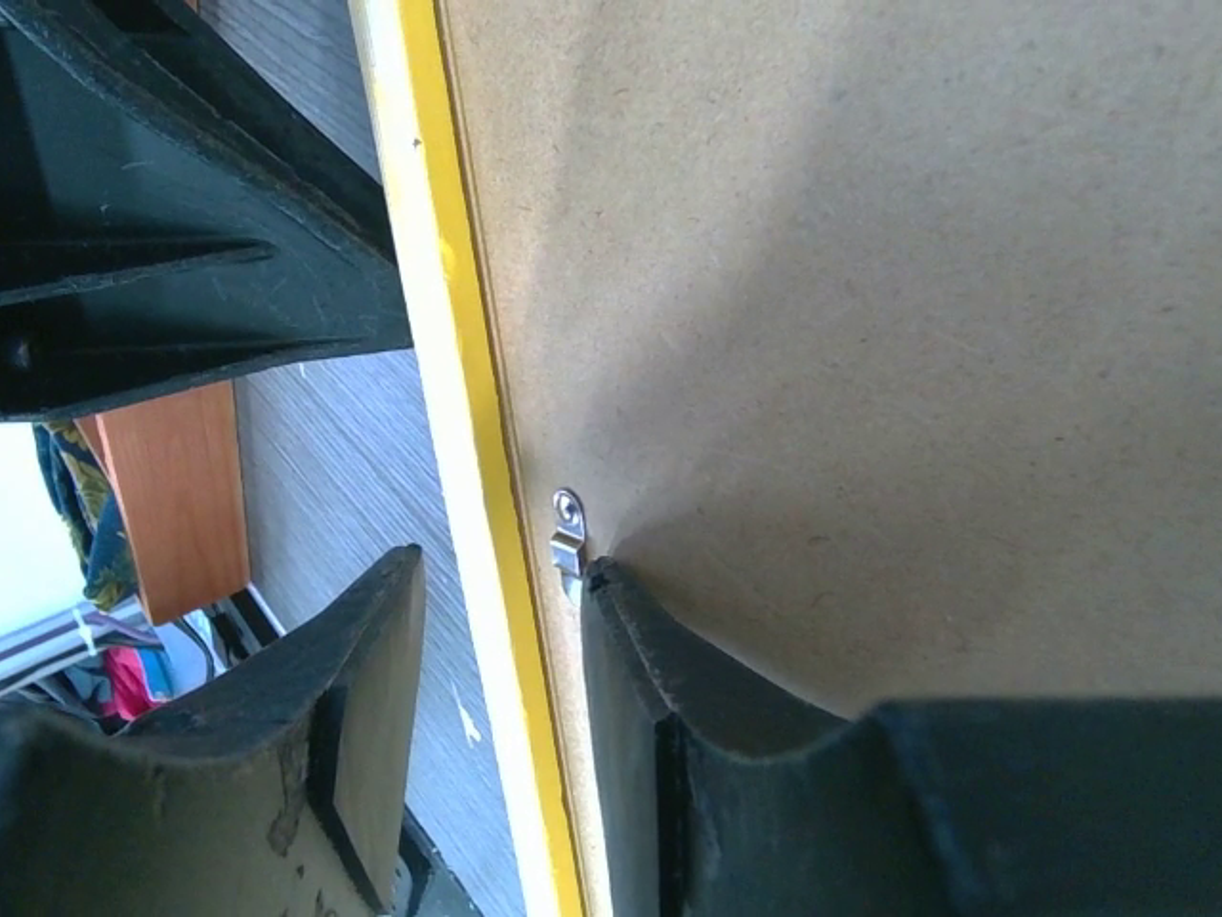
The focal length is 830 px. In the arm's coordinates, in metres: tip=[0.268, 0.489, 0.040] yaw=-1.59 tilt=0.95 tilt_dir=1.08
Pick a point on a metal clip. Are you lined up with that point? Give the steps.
Metal clip: pixel (568, 526)
Spot straight below the gripper: (559, 542)
Gap right in the picture ≈ 0.002 m
Gap up in the picture ≈ 0.005 m
Picture right, in the arm's axes = (cos(yaw), sin(yaw)) = (cos(-1.59), sin(-1.59)) = (-0.019, -1.000)
Picture up, in the arm's axes = (-sin(yaw), cos(yaw)) = (1.000, -0.019)
Move = gap right * picture right + gap up * picture up = 0.002 * (-0.019, -1.000) + 0.005 * (1.000, -0.019) = (0.005, -0.002) m
Goal = tip + move = (0.268, 0.489) + (0.005, -0.002) = (0.273, 0.487) m
Distance to move = sqrt(0.005^2 + (-0.002)^2) = 0.005 m
Lined up (within 0.02 m)? 0.005 < 0.02, so yes
